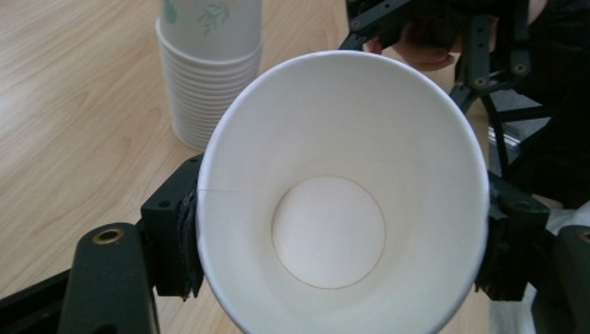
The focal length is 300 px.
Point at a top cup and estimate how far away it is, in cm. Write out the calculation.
Position in the image: (212, 28)
Endpoints: (162, 30), (260, 30)
Apparent size = 260 − 162 = 98 px
True size ≈ 6.2 cm
Depth = focal length × true size / apparent size = 300 × 6.2 / 98 = 19.0 cm
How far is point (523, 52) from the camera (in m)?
0.18
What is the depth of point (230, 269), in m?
0.07
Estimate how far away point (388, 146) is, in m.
0.09
